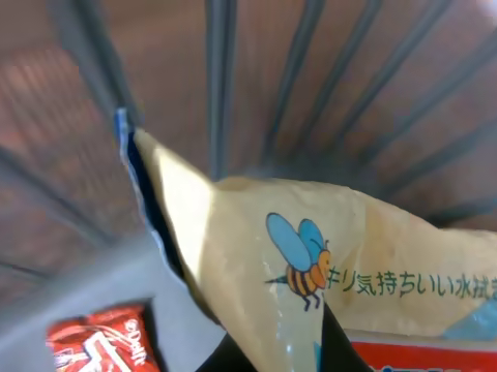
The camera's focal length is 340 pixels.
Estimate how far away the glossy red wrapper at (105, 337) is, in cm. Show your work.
Physical size ≈ 5.5 cm
Opposite edges: (47, 337), (149, 337)
Apparent size = 149 − 47 = 102 px
Depth = focal length × physical size ÷ apparent size = 340 × 5.5 ÷ 102 = 18.3 cm
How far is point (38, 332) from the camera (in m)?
0.186
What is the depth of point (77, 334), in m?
0.187
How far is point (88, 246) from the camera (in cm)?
17.9
